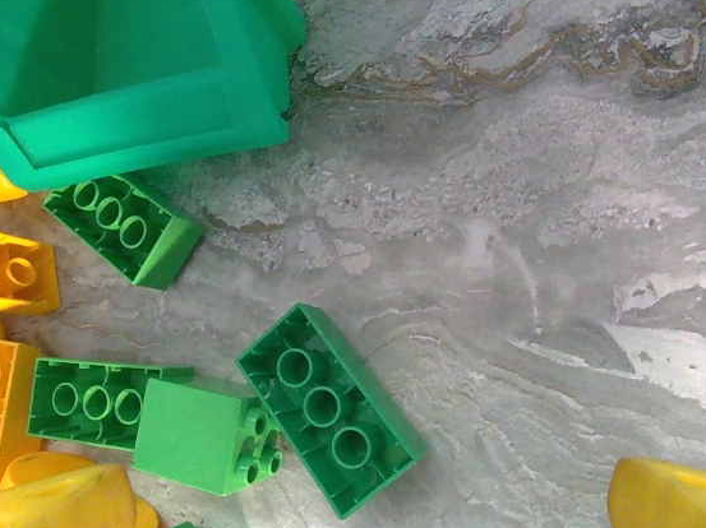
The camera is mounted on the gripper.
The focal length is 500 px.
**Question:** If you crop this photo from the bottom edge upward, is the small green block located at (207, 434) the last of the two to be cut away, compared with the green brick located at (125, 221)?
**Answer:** no

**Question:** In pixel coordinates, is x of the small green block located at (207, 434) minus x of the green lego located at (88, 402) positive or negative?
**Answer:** positive

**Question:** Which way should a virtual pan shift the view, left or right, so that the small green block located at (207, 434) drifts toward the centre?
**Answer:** left

